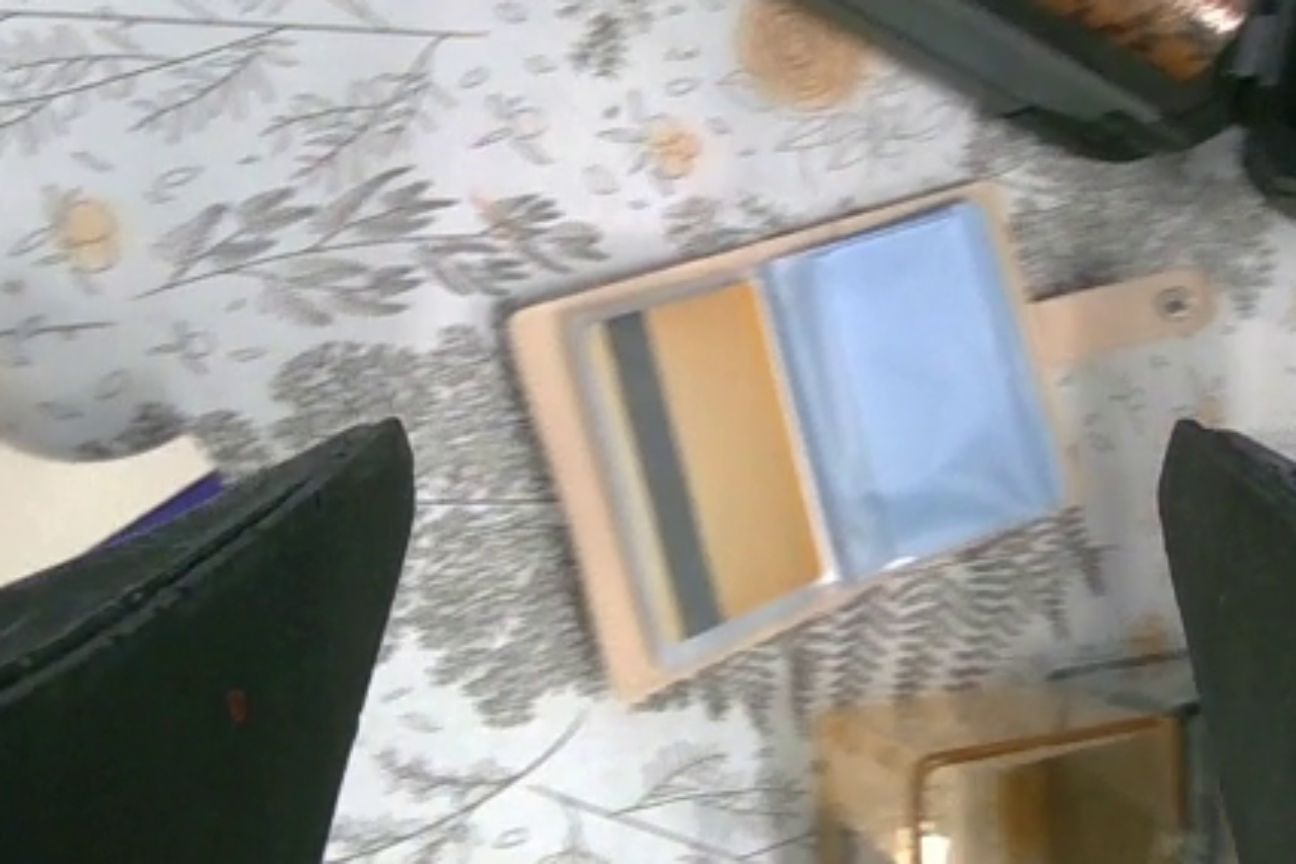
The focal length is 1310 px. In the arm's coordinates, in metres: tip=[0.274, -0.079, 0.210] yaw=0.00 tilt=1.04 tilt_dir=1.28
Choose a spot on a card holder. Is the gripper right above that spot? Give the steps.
Card holder: at (783, 393)
Spot straight below the gripper: (453, 436)
Error right in the image ≈ 0.089 m
Error up in the image ≈ 0.011 m
Image right, in the arm's axes = (cos(yaw), sin(yaw)) = (cos(0.00), sin(0.00)) = (1.000, 0.000)
Image up, in the arm's axes = (-sin(yaw), cos(yaw)) = (0.000, 1.000)
Move = error right × image right + error up × image up = 0.089 × (1.000, 0.000) + 0.011 × (0.000, 1.000) = (0.089, 0.011) m
Goal = tip + move = (0.274, -0.079) + (0.089, 0.011) = (0.363, -0.068) m
Distance to move = √(0.089² + 0.011²) = 0.090 m
Lined up (within 0.02 m)? 0.090 ≥ 0.02, so no
